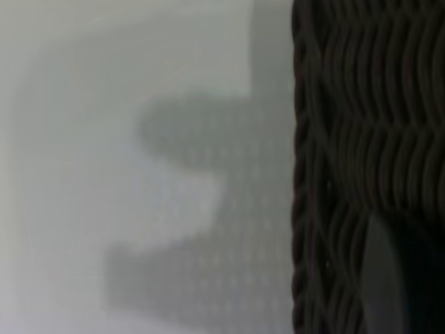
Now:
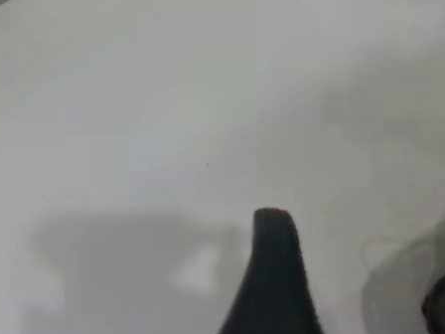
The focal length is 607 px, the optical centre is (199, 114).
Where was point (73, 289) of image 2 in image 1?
out of view
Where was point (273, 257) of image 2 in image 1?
on the gripper
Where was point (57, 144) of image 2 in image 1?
out of view
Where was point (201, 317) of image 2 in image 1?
out of view
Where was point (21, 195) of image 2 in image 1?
out of view
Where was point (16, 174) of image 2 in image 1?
out of view
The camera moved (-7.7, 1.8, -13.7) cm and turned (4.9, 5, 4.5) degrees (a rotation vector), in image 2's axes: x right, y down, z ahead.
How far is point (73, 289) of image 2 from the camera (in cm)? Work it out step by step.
Match in image 1: out of view, so can't triangulate
Depth by eye ≈ 36.3 cm
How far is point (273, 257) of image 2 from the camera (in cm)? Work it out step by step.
Match in image 1: it moves with the camera, so can't triangulate
Depth by eye ≈ 10.4 cm
